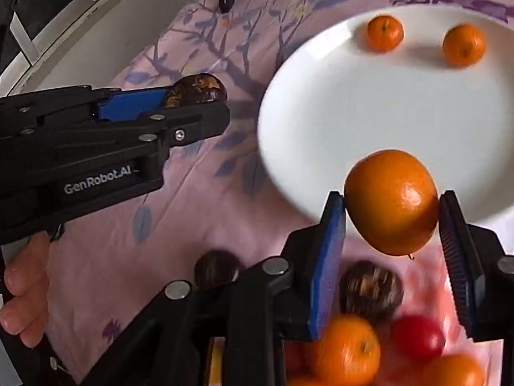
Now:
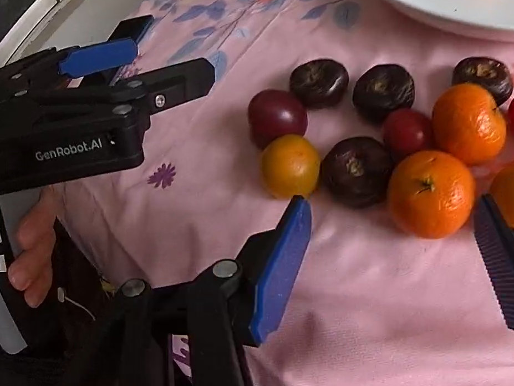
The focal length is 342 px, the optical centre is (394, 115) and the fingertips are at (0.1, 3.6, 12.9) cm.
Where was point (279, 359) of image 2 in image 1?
out of view
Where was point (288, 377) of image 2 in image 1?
out of view
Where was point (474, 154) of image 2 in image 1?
[345, 382]
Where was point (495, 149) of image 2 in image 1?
[365, 379]
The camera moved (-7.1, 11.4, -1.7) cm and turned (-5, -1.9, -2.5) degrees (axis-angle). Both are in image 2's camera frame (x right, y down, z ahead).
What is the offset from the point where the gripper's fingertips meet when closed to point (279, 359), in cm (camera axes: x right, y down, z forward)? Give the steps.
In image 1: out of view, so can't triangulate
Depth by eye ≈ 12.4 cm
Right of the camera ≈ -5.4 cm
Down from the camera ≈ 11.5 cm
From the fingertips = (right, down, depth) - fingertips = (-5.4, 11.5, 12.4) - (0.1, 3.6, 12.9) = (-5.5, 7.9, -0.5) cm
Is that point where the fingertips would close? no
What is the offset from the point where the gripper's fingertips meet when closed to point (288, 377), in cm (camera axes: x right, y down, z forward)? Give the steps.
In image 1: out of view, so can't triangulate
Depth by eye ≈ 11.9 cm
Right of the camera ≈ -5.0 cm
Down from the camera ≈ 12.3 cm
From the fingertips = (right, down, depth) - fingertips = (-5.0, 12.3, 11.9) - (0.1, 3.6, 12.9) = (-5.1, 8.7, -1.0) cm
Is that point where the fingertips would close? no
